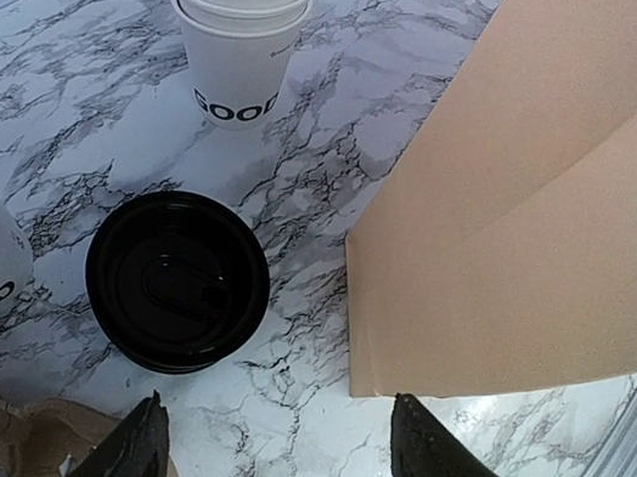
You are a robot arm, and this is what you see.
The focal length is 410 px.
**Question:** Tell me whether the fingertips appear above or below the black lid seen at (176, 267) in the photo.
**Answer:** below

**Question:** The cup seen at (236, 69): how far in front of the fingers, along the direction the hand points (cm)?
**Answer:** 19.4cm

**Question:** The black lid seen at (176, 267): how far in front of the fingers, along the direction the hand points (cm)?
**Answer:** 11.2cm

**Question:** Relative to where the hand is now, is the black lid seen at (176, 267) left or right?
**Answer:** left

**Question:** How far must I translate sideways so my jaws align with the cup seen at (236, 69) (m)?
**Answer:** left by 0.026m

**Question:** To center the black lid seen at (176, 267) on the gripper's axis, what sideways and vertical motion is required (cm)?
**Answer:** left by 5.2cm and down by 2.8cm

